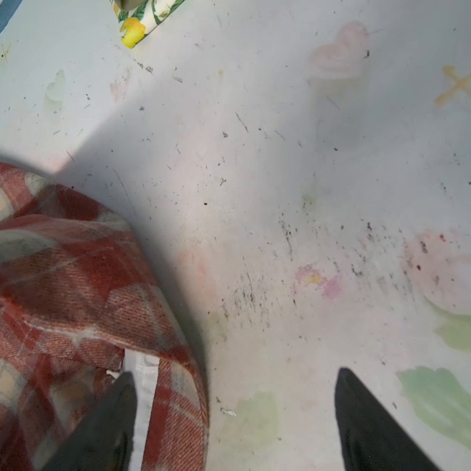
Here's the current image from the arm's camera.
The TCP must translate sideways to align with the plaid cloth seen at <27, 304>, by 11.0cm to the left.
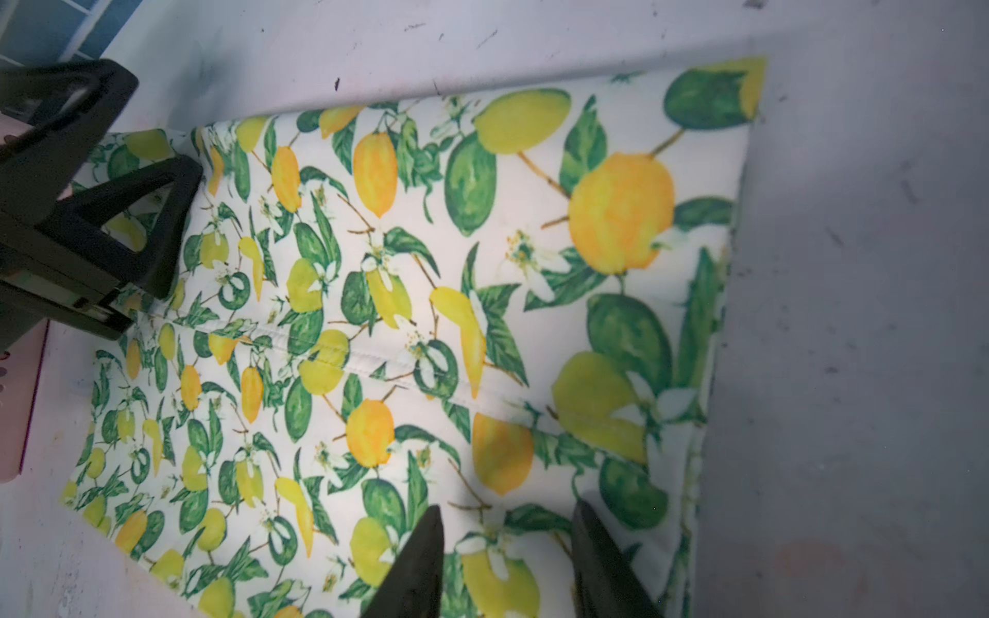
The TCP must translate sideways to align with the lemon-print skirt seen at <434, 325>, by 2.1cm to the left.
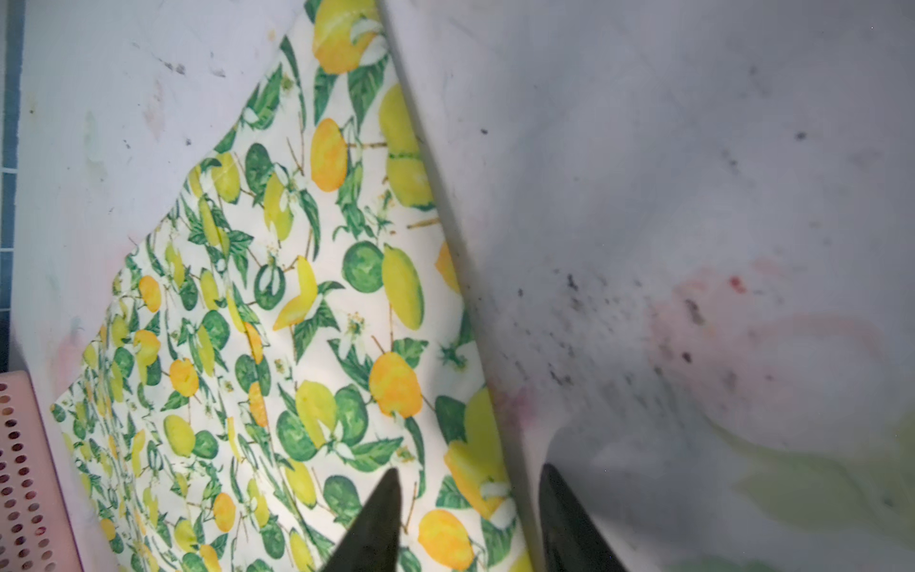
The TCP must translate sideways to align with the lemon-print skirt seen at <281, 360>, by 8.1cm to the left.
